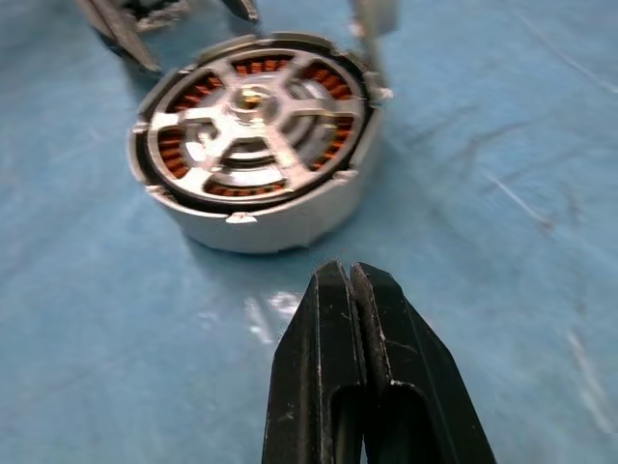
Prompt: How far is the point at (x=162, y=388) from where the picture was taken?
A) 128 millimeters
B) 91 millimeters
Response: A)

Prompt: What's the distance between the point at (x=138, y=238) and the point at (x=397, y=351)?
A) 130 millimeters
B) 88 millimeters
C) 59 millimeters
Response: A)

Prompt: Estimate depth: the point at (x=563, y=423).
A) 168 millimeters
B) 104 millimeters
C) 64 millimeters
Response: B)

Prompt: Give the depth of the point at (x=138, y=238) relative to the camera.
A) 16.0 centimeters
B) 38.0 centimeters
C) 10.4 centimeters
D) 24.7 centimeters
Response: A)

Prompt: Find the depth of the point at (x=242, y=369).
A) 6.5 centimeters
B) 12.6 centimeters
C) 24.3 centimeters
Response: B)

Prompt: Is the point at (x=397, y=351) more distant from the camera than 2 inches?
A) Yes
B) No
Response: A)

